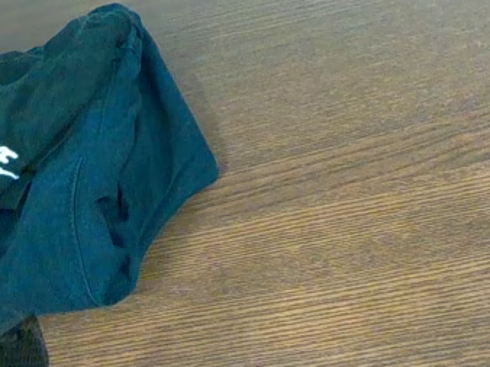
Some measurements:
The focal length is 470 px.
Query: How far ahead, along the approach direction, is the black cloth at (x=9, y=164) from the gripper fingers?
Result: 15.1 centimeters
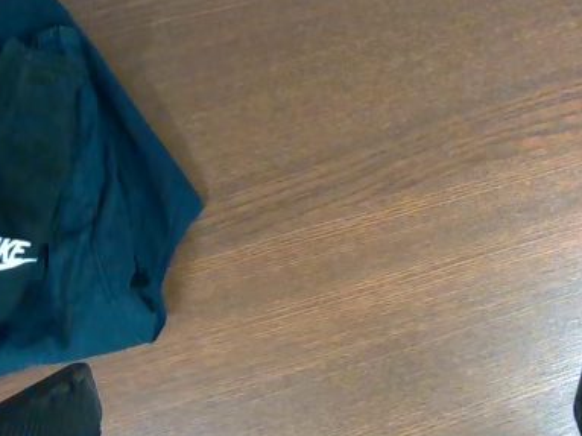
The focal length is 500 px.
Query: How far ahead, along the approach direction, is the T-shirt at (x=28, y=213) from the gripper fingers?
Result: 19.8 centimeters
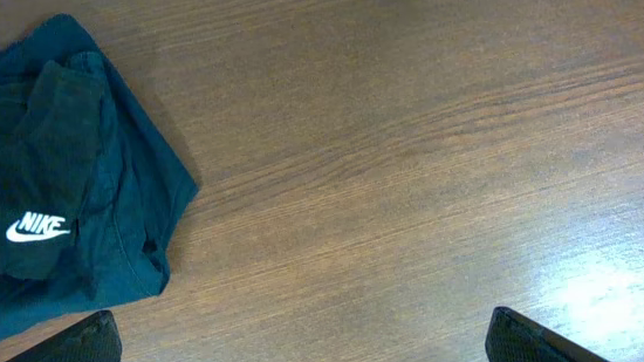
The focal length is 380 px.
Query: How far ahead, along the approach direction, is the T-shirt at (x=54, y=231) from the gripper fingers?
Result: 18.0 centimeters
